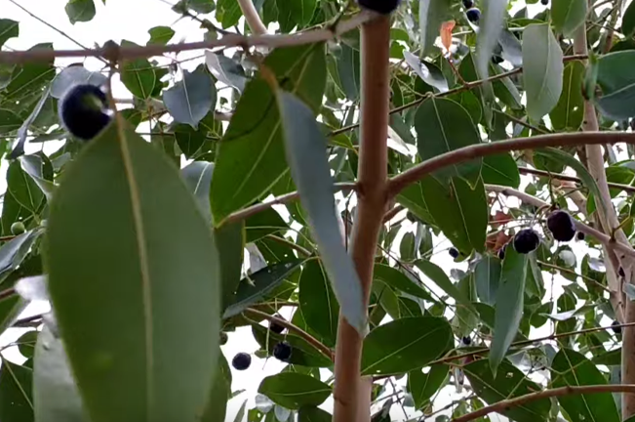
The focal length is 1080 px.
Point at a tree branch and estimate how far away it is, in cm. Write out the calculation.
Position in the image: (295, 330)
Endpoints: (247, 308), (333, 356)
Apparent span = √((333 - 247)² + (356 - 308)²) = 98 px
Real span ≈ 4.8 cm
Depth = focal length × real span / apparent span = 1080 × 4.8 / 98 = 52.9 cm
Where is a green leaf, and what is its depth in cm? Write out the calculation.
Position in the image: (320, 204)
Endpoints: (287, 93), (361, 333)
Apparent span = √((361 - 287)² + (333 - 93)²) = 251 px
Real span ≈ 7.0 cm
Depth = focal length × real span / apparent span = 1080 × 7.0 / 251 = 30.1 cm
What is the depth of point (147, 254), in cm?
29.5
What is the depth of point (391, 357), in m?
0.500
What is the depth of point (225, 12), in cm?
66.9
